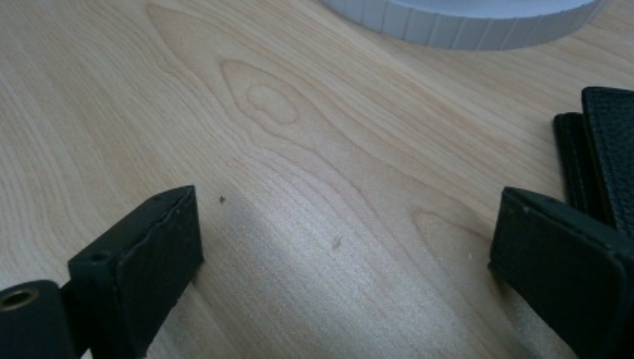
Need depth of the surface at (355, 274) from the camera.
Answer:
approx. 95 mm
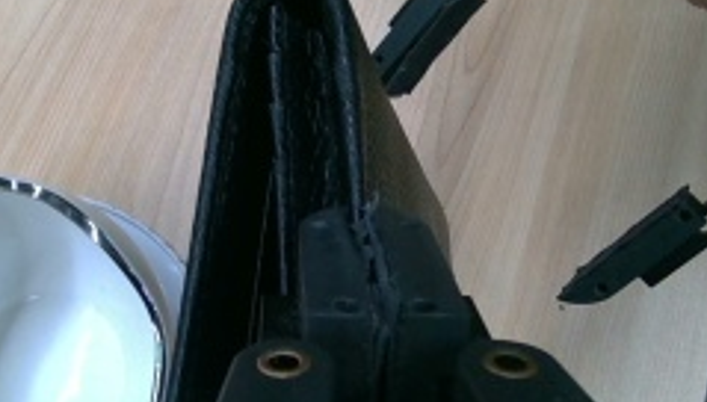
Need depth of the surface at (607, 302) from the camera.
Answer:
approx. 290 mm
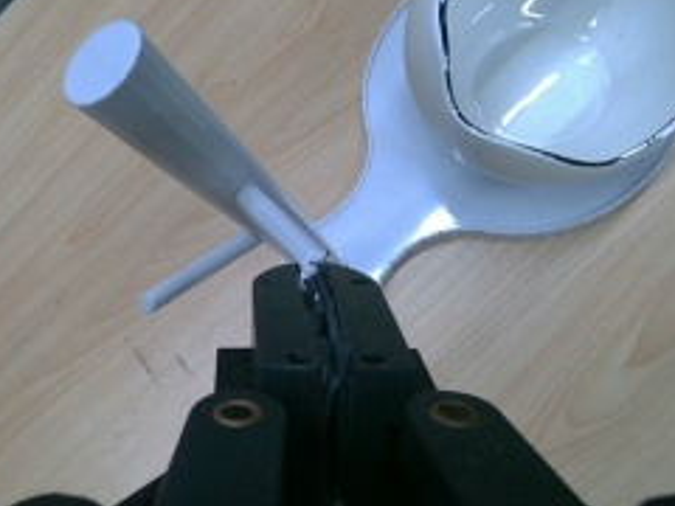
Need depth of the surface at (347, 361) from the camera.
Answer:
approx. 83 mm
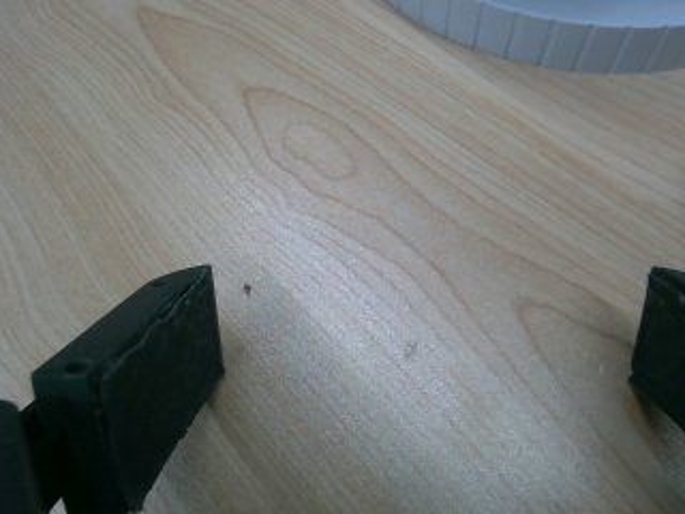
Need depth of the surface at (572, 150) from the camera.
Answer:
approx. 119 mm
